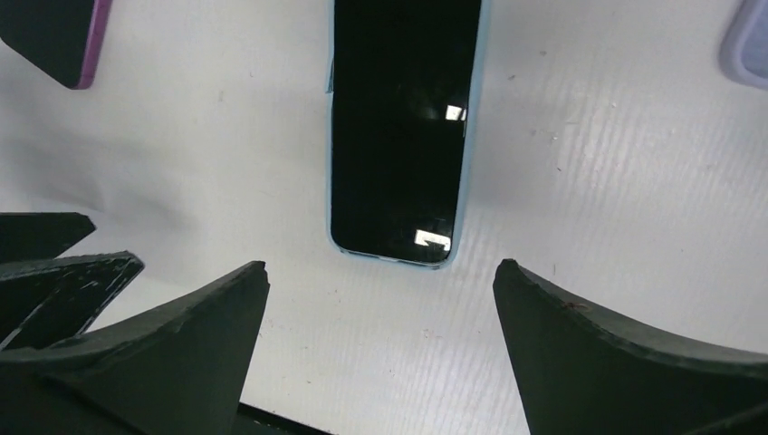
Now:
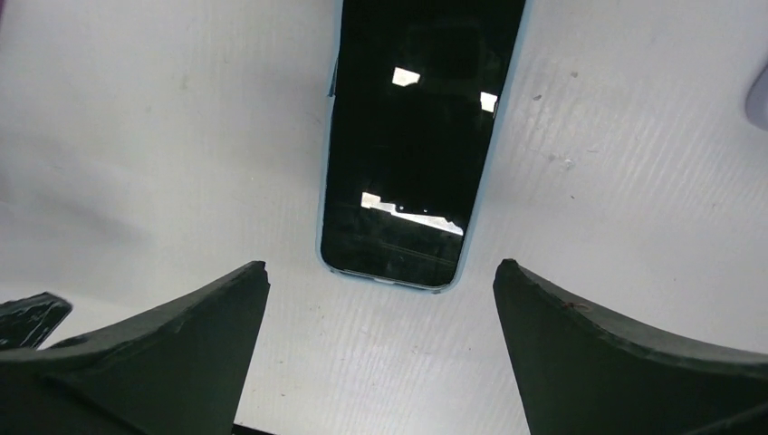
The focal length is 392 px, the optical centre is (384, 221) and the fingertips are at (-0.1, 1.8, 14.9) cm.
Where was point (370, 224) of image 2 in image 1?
[371, 206]
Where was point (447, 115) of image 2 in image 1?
[427, 102]
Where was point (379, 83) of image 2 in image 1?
[368, 81]
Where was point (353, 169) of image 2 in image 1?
[354, 160]
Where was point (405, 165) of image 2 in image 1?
[396, 151]
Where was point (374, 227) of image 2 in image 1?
[374, 208]
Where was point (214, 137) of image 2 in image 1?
[244, 139]
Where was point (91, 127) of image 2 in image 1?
[153, 136]
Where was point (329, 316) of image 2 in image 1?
[345, 299]
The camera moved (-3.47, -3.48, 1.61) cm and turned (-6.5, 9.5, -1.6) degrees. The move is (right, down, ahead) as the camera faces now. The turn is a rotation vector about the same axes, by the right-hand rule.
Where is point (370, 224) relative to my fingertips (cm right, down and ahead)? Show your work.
Match in image 1: (371, 206)
Lens distortion: small
With the camera's turn undone = (371, 206) rotated by (6.5, -9.5, 1.6) degrees = (305, 159)
Shift in x = 305 - 370 = -65 px
Pixels from centre = 305 - 384 = -79 px
Depth = (focal length · move right - pixels from centre · move ahead) / shift = (392 · (-3.47) - (-79) · 1.61) / (-65) = (-1360.24 - (-127.19)) / (-65) = -1233.05 / (-65) = 19.0 cm
Right of the camera = (x - centre x) · depth / focal length = (370 - 384) · 19.0 / 392 = -0.7 cm
Down from the camera = (y - centre y) · depth / focal length = (224 - 221) · 19.0 / 392 = 0.1 cm
Offset = (right, down, depth) - fingertips = (-0.7, 0.1, 19.0) - (-0.1, 1.8, 14.9) = (-0.6, -1.7, 4.1) cm
Between the fingers? no
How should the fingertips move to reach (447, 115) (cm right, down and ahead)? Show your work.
Match in image 1: (427, 102)
Lens distortion: small
With the camera's turn undone = (427, 102) rotated by (6.5, -9.5, 1.6) degrees = (366, 53)
Shift in x = 366 - 447 = -81 px
Pixels from centre = 366 - 384 = -18 px
Depth = (focal length · move right - pixels from centre · move ahead) / shift = (392 · (-3.47) - (-18) · 1.61) / (-81) = (-1360.24 - (-28.98)) / (-81) = -1331.26 / (-81) = 16.4 cm
Right of the camera = (x - centre x) · depth / focal length = (447 - 384) · 16.4 / 392 = 2.6 cm
Down from the camera = (y - centre y) · depth / focal length = (115 - 221) · 16.4 / 392 = -4.4 cm
Offset = (right, down, depth) - fingertips = (2.6, -4.4, 16.4) - (-0.1, 1.8, 14.9) = (2.7, -6.2, 1.5) cm
Between the fingers? no
